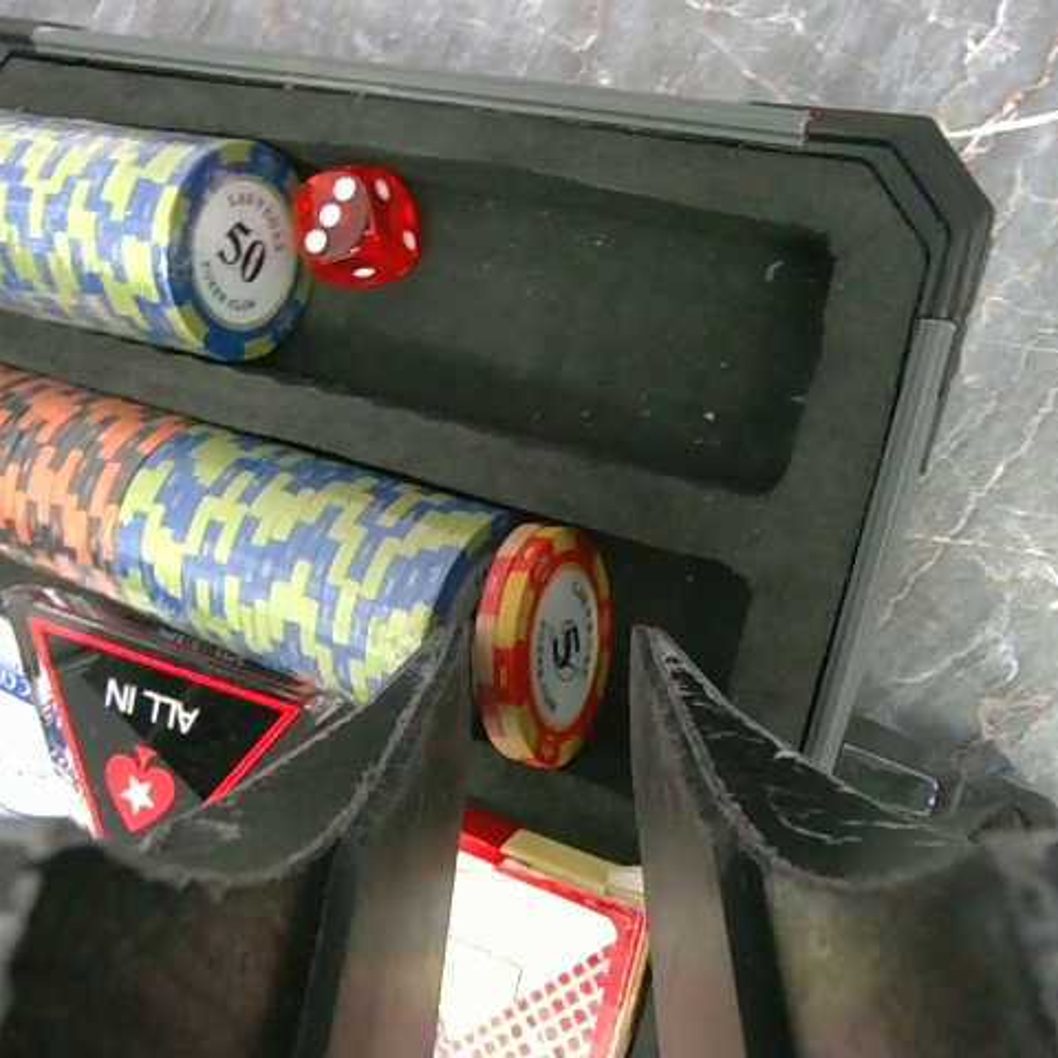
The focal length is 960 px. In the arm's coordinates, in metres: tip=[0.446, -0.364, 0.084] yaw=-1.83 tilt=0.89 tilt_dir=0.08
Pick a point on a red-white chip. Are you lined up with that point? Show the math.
Red-white chip: pixel (545, 642)
Going straight down, the gripper lands at: (546, 651)
Error right in the image ≈ 0.000 m
Error up in the image ≈ 0.002 m
Image right, in the arm's axes = (cos(yaw), sin(yaw)) = (cos(-1.83), sin(-1.83)) = (-0.256, -0.967)
Image up, in the arm's axes = (-sin(yaw), cos(yaw)) = (0.967, -0.256)
Move = error right · image right + error up · image up = 0.000 · (-0.256, -0.967) + 0.002 · (0.967, -0.256) = (0.002, -0.001) m
New position = tip + move = (0.446, -0.364) + (0.002, -0.001) = (0.448, -0.365) m
Distance to move = √(0.002² + (-0.001)²) = 0.002 m
Lined up (within 0.02 m)? 0.002 < 0.02, so yes
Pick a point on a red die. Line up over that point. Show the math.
Red die: pixel (355, 223)
Going straight down, the gripper lands at: (546, 651)
Error right in the image ≈ -0.042 m
Error up in the image ≈ 0.073 m
Image right, in the arm's axes = (cos(yaw), sin(yaw)) = (cos(-1.83), sin(-1.83)) = (-0.256, -0.967)
Image up, in the arm's axes = (-sin(yaw), cos(yaw)) = (0.967, -0.256)
Move = error right · image right + error up · image up = -0.042 · (-0.256, -0.967) + 0.073 · (0.967, -0.256) = (0.081, 0.022) m
New position = tip + move = (0.446, -0.364) + (0.081, 0.022) = (0.527, -0.342) m
Distance to move = √(0.081² + 0.022²) = 0.084 m
Lined up before the move (within 0.02 m)? 0.084 ≥ 0.02, so no
